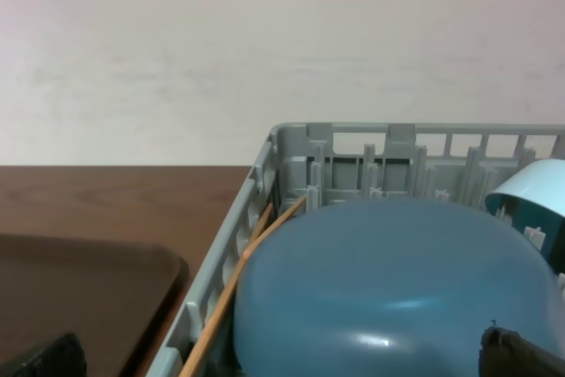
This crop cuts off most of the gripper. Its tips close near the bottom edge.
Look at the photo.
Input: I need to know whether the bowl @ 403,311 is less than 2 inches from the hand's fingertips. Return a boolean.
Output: False
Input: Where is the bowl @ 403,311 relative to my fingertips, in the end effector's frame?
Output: Right by 2.4 inches, then down by 1.8 inches, then forward by 3.2 inches
